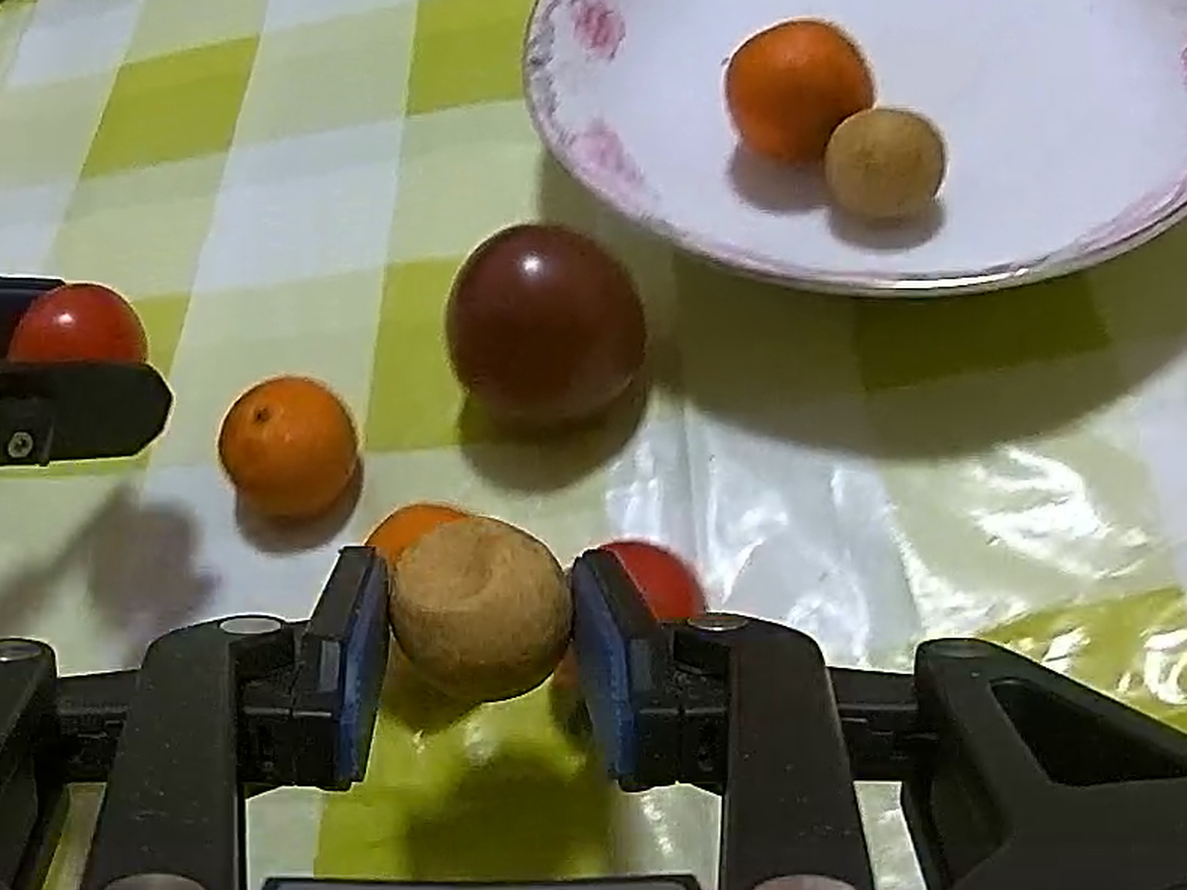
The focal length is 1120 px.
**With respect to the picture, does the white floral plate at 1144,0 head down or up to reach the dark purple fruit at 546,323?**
down

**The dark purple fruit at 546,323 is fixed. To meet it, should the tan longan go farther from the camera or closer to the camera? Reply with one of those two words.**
farther

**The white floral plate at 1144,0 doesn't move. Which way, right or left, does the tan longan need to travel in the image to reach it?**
right

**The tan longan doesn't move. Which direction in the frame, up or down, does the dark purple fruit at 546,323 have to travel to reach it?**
down

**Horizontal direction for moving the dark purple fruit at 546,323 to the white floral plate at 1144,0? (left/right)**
right

